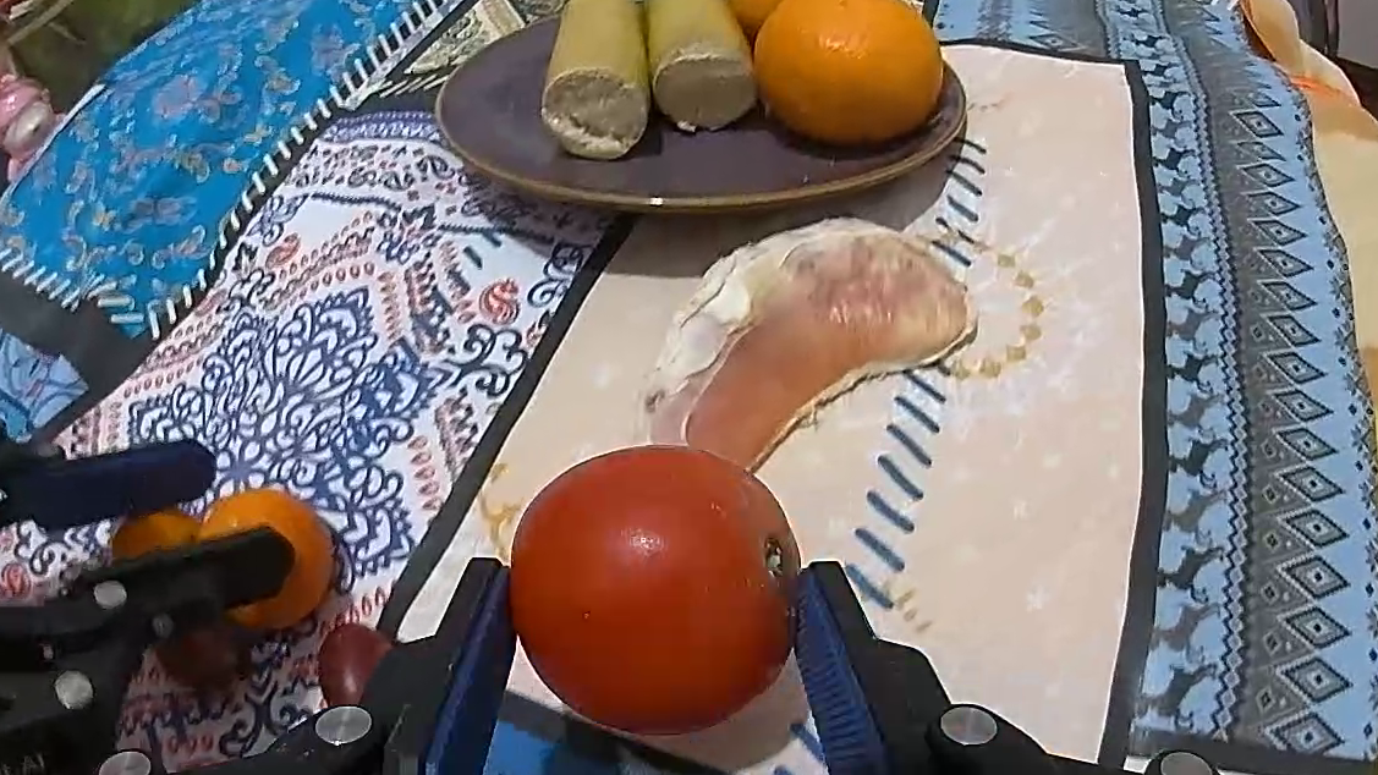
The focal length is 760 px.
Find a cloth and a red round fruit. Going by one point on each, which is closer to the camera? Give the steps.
Cloth: pixel (1129, 514), depth ≈ 15.7 cm
Red round fruit: pixel (653, 573), depth ≈ 10.0 cm
Comparison: 10.0 < 15.7
Closer to the camera: red round fruit
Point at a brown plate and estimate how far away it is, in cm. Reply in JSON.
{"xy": [489, 105], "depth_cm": 26.3}
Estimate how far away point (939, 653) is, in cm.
15.0
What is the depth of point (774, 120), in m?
0.255
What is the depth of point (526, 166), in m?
0.233
